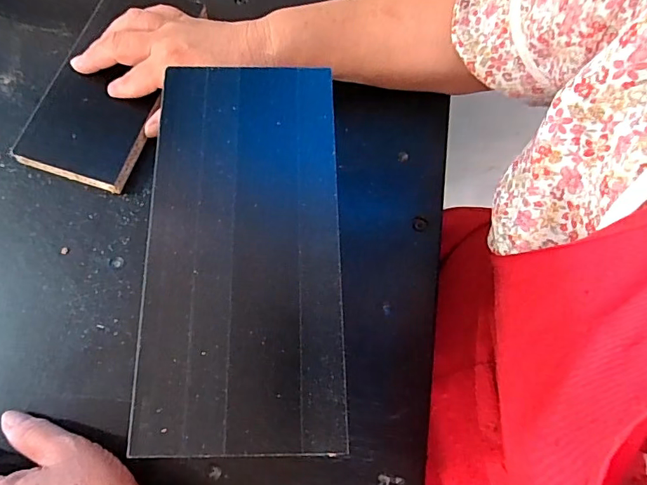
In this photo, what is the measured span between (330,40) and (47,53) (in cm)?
26.0

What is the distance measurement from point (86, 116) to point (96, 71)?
0.039 meters

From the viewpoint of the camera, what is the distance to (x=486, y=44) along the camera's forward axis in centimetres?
35.3

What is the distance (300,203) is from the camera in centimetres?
22.2

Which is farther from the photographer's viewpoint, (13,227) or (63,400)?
(13,227)

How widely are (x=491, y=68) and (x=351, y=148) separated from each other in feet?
0.395

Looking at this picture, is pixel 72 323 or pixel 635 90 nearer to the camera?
pixel 635 90

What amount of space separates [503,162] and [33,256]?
0.717 meters

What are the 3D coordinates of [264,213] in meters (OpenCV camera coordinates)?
(-0.028, -0.014, 0.218)

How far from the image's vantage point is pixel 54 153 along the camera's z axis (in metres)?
0.351

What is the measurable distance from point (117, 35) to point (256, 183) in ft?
0.752

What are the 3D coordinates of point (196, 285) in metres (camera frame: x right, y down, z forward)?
(-0.057, 0.020, 0.204)

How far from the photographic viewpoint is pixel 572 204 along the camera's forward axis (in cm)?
26.5

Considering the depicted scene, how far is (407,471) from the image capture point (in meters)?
0.315

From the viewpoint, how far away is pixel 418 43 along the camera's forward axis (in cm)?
36.5

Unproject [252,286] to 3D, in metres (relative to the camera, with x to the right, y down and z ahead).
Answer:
(-0.032, 0.020, 0.206)

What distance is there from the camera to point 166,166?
22.0 centimetres

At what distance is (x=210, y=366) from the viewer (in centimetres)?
19.4

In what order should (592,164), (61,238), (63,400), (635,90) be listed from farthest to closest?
(61,238) → (63,400) → (592,164) → (635,90)

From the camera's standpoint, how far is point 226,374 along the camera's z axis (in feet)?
0.634

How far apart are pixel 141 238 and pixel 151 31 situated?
165 mm

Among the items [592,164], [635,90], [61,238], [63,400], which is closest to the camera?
[635,90]

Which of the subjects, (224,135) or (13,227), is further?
(13,227)
